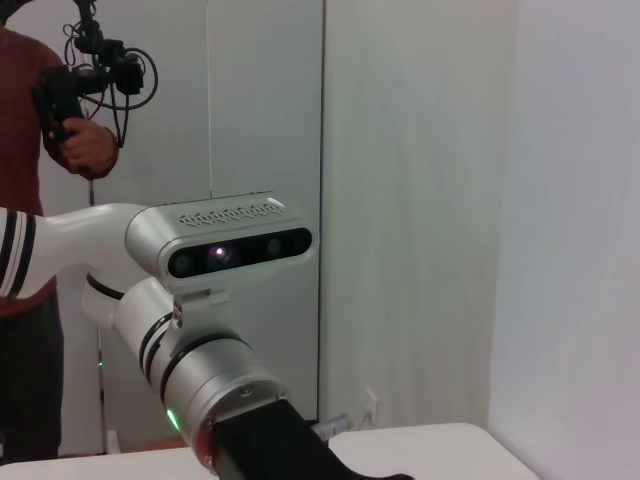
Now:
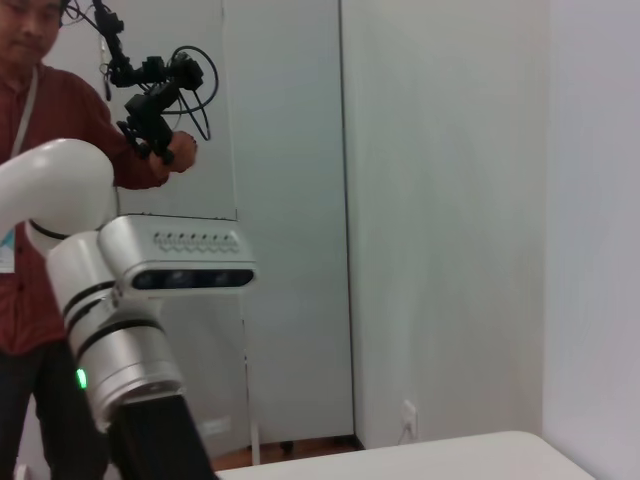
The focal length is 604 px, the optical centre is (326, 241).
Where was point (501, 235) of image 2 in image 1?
[465, 234]
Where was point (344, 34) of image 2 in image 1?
[327, 25]
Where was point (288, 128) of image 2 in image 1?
[267, 115]
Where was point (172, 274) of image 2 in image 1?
moved
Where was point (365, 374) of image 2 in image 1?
[330, 362]
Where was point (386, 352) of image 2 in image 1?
[351, 342]
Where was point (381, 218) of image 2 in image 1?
[353, 210]
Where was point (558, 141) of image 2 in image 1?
[516, 150]
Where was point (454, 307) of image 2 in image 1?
[417, 301]
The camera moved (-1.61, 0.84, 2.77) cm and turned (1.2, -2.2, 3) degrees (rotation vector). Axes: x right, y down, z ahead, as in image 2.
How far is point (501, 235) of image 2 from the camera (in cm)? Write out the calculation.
Match in image 1: (465, 234)
Lens distortion: small
Corrected for the turn = (465, 234) rotated by (-1.2, 2.2, -3) degrees = (489, 239)
Parallax in x = 489 − 501 = -12 px
Pixels from centre = 489 − 326 = 163 px
Depth = (focal length × move right − pixels from centre × move ahead) / parallax = (604 × (-1.61) − 163 × 2.77) / (-12) = (-972.44 − 451.51) / (-12) = -1423.95 / (-12) = 118.7 cm
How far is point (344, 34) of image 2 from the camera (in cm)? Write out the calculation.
Match in image 1: (327, 25)
Lens distortion: small
Corrected for the turn = (327, 25) rotated by (-1.2, 2.2, -3) degrees = (339, 39)
Parallax in x = 339 − 344 = -5 px, too small to triangulate
Estimated depth ≈ 212.3 cm
